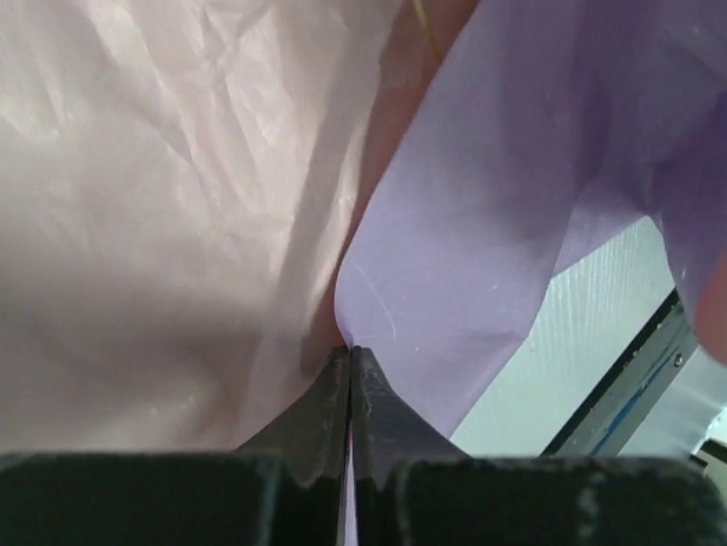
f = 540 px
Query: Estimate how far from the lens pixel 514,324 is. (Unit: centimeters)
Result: About 21.7 cm from the camera.
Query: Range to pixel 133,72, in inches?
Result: 3.7 in from the camera.
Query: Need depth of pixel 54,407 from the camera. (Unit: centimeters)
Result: Somewhere near 10.6 cm.
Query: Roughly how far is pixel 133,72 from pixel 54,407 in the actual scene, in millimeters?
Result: They're about 67 mm apart.
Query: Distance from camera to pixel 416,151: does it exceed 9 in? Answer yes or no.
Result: No.
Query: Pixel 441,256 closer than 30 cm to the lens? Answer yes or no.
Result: Yes.
